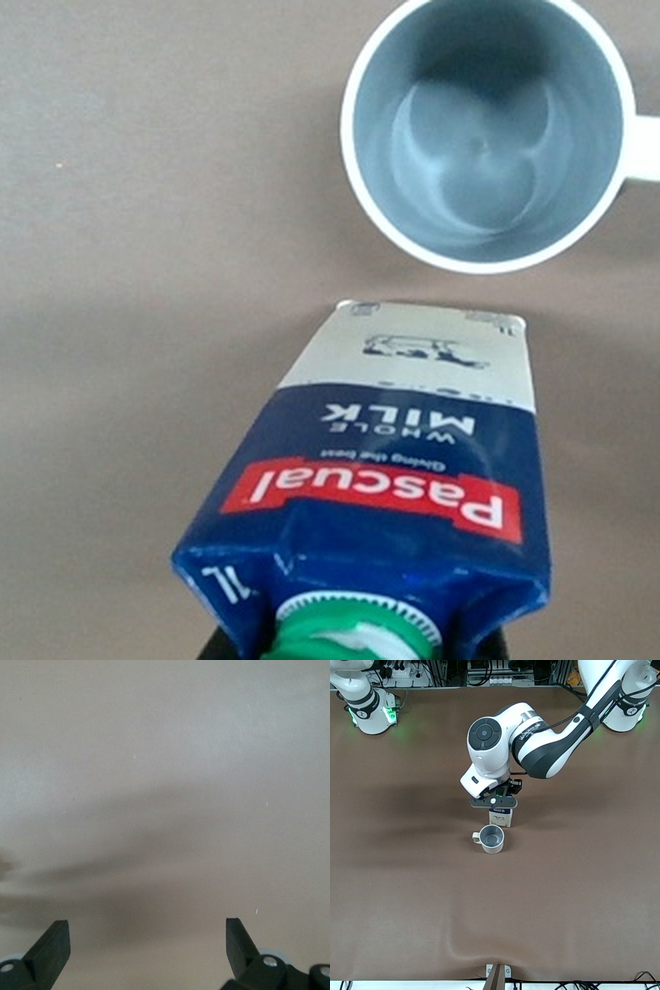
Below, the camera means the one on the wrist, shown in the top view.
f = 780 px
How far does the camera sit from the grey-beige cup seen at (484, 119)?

About 31.1 centimeters

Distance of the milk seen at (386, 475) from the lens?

About 15.4 centimeters

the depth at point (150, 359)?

About 35.5 centimeters

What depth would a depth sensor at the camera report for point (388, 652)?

About 12.3 centimeters

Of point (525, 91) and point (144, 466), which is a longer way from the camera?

Point (144, 466)

